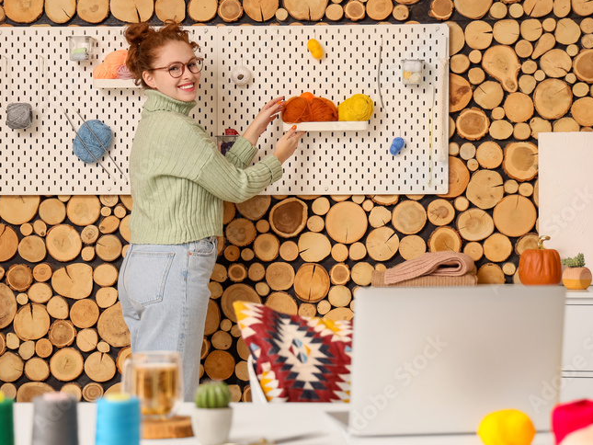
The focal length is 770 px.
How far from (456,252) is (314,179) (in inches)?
25.2

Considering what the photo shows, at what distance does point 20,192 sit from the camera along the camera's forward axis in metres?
3.21

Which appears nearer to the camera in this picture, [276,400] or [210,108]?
[276,400]

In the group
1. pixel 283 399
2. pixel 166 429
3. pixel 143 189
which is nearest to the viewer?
pixel 166 429

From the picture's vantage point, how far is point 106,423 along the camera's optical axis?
1.01m

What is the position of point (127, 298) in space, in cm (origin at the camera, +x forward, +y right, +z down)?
(278, -60, 27)

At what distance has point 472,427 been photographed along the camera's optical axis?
1.28 meters

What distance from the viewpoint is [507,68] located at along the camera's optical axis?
3123 mm

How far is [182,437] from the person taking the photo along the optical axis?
1.28 metres

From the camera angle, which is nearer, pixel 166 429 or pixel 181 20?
pixel 166 429

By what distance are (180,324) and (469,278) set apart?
109cm

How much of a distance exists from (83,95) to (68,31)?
10.6 inches

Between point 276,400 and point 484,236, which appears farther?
point 484,236

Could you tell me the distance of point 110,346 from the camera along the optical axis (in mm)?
3193

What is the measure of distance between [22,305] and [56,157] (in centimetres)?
63

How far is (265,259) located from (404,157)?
70 centimetres

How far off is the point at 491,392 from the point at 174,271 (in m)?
1.64

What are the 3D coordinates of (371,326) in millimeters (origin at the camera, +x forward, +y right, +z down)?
(1216, 119, 165)

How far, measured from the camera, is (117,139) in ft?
10.5

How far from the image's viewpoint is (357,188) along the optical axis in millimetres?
3145

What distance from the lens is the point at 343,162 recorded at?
3152 mm

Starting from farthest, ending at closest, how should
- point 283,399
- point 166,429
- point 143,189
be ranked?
point 143,189 → point 283,399 → point 166,429

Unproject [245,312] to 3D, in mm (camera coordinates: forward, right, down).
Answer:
(1904, -126, 221)
